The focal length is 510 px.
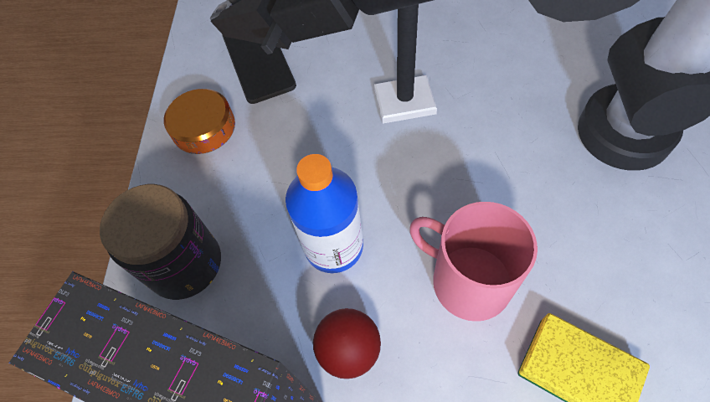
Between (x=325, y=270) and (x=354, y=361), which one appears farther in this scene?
(x=325, y=270)

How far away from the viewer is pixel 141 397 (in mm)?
298

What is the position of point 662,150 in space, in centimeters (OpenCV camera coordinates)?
(34.9, -5.7, 57.8)

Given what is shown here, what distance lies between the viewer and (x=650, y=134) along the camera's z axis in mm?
554

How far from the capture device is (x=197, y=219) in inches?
20.38

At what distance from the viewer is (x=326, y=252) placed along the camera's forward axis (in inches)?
20.37

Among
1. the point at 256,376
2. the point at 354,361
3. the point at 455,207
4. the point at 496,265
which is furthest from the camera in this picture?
the point at 455,207

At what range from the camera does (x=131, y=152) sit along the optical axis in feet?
4.650

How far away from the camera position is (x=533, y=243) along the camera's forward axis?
458mm

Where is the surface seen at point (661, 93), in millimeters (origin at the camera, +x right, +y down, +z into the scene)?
(297, -105, 495)

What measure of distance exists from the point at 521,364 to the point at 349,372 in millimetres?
175

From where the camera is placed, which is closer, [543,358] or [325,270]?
[543,358]

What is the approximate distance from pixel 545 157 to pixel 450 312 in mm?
232

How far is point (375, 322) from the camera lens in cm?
54.2

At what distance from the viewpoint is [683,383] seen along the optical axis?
0.495 meters

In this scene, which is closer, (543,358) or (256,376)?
(256,376)

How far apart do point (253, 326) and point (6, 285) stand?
1029mm

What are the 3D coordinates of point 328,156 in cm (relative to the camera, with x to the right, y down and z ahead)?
(-3.3, -5.7, 64.6)

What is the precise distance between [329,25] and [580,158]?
39.6 centimetres

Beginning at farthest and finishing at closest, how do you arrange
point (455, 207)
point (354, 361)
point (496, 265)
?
1. point (455, 207)
2. point (496, 265)
3. point (354, 361)

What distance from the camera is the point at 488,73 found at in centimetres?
69.2

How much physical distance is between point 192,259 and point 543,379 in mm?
359

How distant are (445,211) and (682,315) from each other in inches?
10.44
